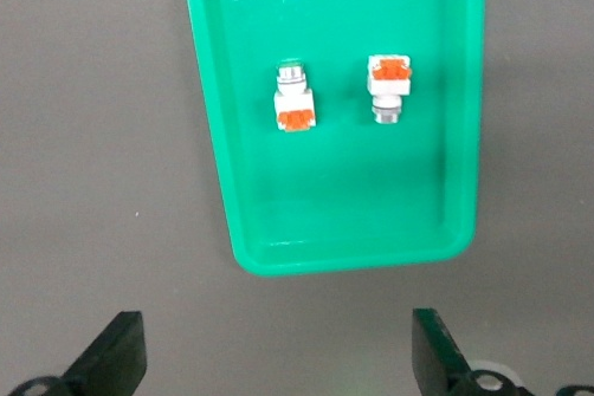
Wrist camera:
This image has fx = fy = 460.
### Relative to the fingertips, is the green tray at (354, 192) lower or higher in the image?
Higher.

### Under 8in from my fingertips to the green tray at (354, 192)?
No.

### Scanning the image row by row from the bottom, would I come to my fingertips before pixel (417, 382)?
No.

